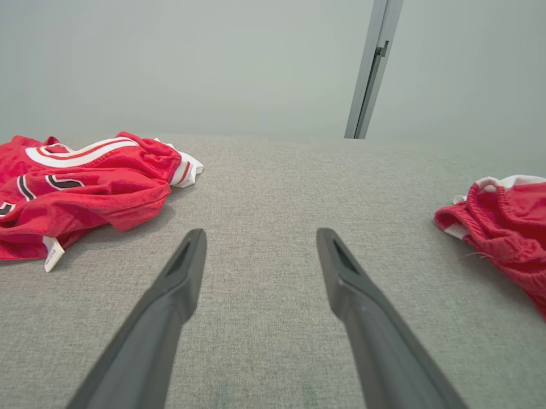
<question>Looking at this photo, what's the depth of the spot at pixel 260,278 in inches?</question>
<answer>7.9 in</answer>
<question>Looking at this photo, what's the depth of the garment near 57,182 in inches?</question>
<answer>8.4 in</answer>
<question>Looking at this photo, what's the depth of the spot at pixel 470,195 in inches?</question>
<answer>9.4 in</answer>
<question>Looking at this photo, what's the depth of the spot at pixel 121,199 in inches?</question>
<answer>7.9 in</answer>
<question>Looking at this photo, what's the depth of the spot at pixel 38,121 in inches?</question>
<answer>23.7 in</answer>
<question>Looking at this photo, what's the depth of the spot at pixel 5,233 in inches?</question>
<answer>7.4 in</answer>
